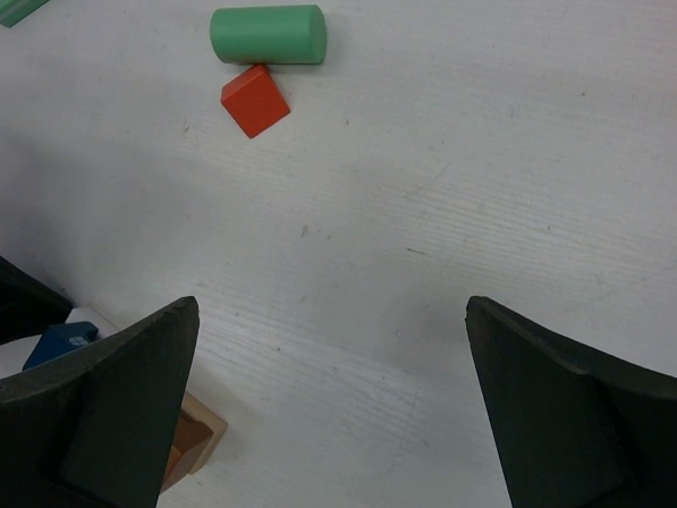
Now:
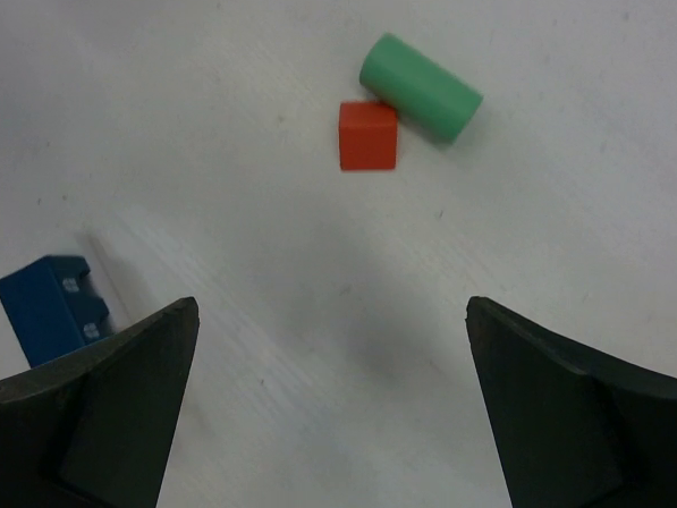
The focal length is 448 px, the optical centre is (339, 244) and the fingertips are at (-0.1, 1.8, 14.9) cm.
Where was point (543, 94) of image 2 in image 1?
out of view
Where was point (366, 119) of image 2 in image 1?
[240, 84]
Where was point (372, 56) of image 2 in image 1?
[213, 33]
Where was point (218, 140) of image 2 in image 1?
[149, 175]
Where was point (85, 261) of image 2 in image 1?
[91, 323]
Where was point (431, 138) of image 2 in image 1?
[302, 68]
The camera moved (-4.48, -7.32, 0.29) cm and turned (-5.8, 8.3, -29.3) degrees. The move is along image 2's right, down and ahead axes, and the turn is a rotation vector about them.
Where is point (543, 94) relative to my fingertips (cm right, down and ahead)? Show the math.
Match in image 1: out of view, so can't triangulate
Depth by eye: about 23.5 cm
Right of the camera: about 10.9 cm
Down from the camera: about -7.9 cm
Offset = (right, down, depth) - fingertips = (10.9, -7.9, 23.5) - (-0.1, 1.8, 14.9) = (11.0, -9.7, 8.6) cm
If I closed now, would that point be between the fingertips? no
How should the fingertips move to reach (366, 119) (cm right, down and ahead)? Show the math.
Match in image 1: (240, 84)
Lens distortion: small
Without the rotation = (240, 84) rotated by (5.8, -8.3, 29.3) degrees = (278, -21)
Parallax in y = -21 - 119 = -140 px
Pixels from centre = -21 - 244 = -265 px
Depth = (focal length * move down - pixels from centre * move ahead) / parallax = (448 * (-7.32) - (-265) * 0.29) / (-140) = (-3279.36 - (-76.85)) / (-140) = -3202.51 / (-140) = 22.9 cm
Right of the camera = (x - centre x) * depth / focal length = (366 - 339) * 22.9 / 448 = 1.4 cm
Down from the camera = (y - centre y) * depth / focal length = (119 - 244) * 22.9 / 448 = -6.4 cm
Offset = (right, down, depth) - fingertips = (1.4, -6.4, 22.9) - (-0.1, 1.8, 14.9) = (1.5, -8.2, 8.0) cm
If I closed now, would that point be between the fingertips? no
